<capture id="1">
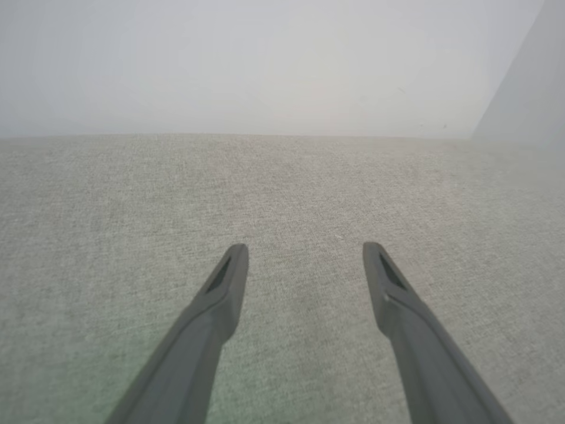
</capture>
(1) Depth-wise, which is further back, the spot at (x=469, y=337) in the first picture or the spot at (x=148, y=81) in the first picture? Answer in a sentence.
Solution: The spot at (x=148, y=81) in the first picture is farther.
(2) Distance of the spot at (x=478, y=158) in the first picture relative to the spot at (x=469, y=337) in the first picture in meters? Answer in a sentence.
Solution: They're about 0.239 m apart.
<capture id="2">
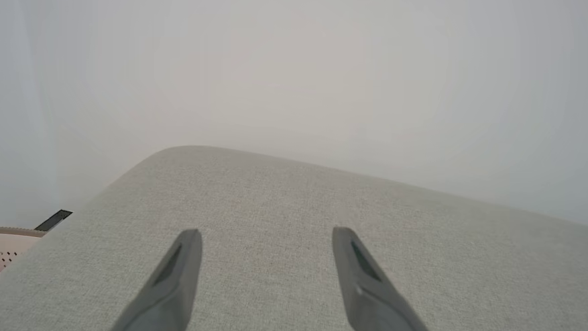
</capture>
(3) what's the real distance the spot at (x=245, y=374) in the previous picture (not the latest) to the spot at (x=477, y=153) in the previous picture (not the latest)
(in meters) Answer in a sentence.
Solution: It's about 0.334 m.
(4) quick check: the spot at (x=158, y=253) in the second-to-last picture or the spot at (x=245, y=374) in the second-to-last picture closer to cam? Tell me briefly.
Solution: The spot at (x=245, y=374) in the second-to-last picture.
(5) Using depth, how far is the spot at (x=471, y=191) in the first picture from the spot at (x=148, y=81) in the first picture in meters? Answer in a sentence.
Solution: My estimate is 0.398 m.
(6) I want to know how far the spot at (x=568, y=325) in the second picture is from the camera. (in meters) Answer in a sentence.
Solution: It's 0.286 m away.
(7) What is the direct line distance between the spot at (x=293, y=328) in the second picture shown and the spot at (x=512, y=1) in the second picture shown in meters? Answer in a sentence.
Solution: I'd say 0.608 m.
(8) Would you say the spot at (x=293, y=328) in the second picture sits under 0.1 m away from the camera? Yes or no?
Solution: No
